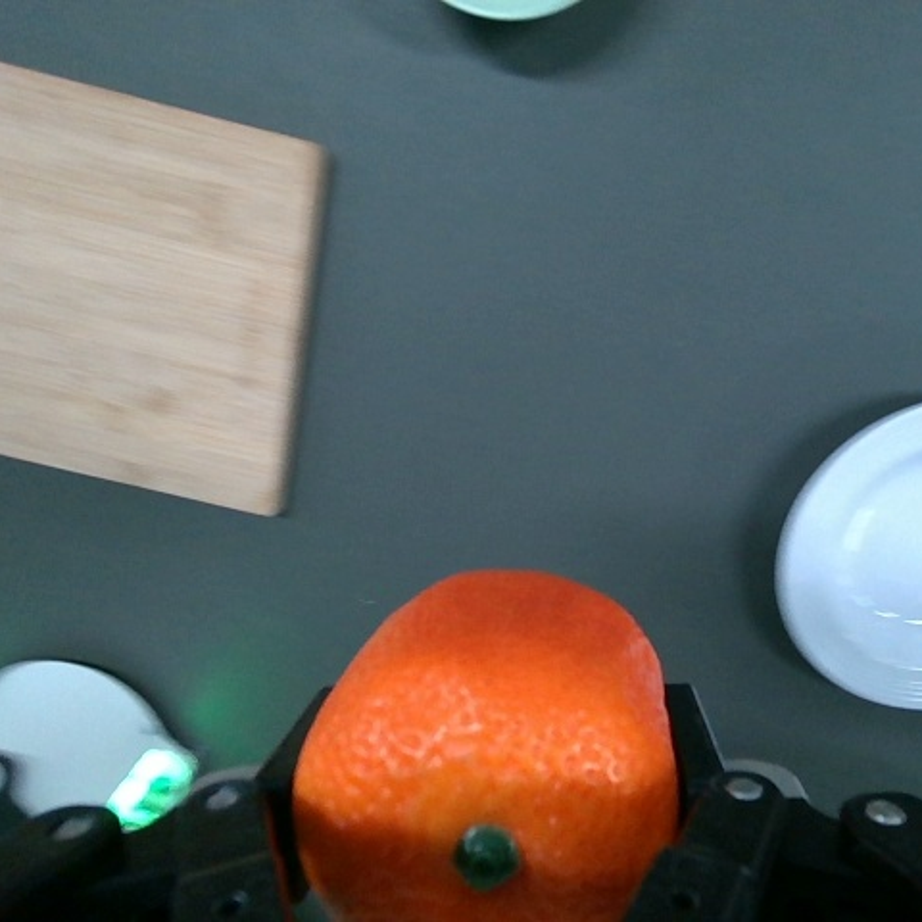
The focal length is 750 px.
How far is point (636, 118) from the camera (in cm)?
42.6
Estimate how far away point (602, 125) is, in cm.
42.8
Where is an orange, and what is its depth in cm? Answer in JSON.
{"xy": [486, 776], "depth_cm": 11.0}
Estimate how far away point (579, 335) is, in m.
0.467
